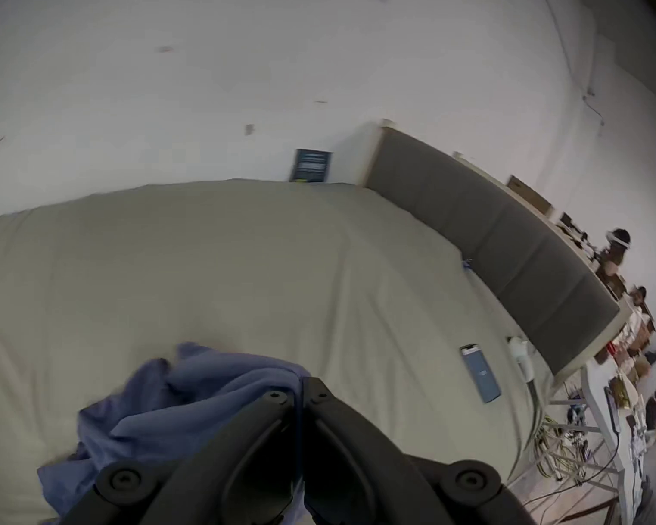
Camera-wise, pixel (443,198) or pixel (439,445), which is closer? Reply in plain English.
=> Pixel (439,445) is nearer the lens.
Who's farther from the camera here, pixel (106,377) or pixel (244,295)? Reply in plain English.
=> Pixel (244,295) sits farther back.
I need to know: is pixel (383,221) over 650 mm from the camera?
=> yes
From the camera, how far is pixel (131,178)? No need to be exact. Reply in plain English.
=> Estimated at 646 mm.
Distance of pixel (493,234) from the lens? No need to be exact. Reply in plain English.
=> It's roughly 633 mm from the lens.
What's the length of the vector from pixel (493,234) to pixel (383,221)? No need to be exact. Reply in plain English.
=> Just about 369 mm.
What is the Euclidean distance between pixel (244,295) and pixel (131,178)? No need to be exact. Reply in plain English.
=> Straight line: 682 mm.
